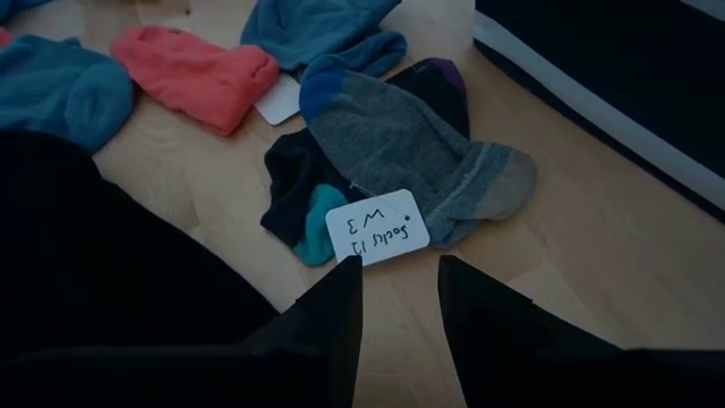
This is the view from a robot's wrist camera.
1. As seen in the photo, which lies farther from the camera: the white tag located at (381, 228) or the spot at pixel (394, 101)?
That's the spot at pixel (394, 101).
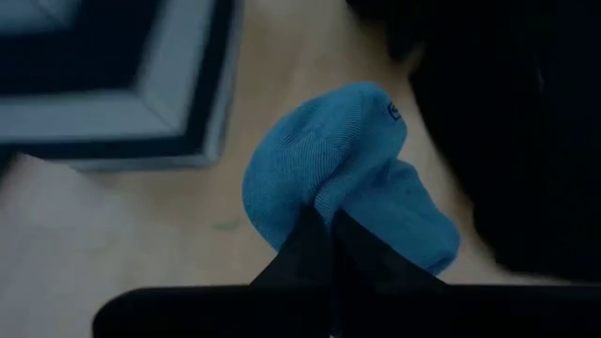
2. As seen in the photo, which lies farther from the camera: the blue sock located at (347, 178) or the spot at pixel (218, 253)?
That's the spot at pixel (218, 253).
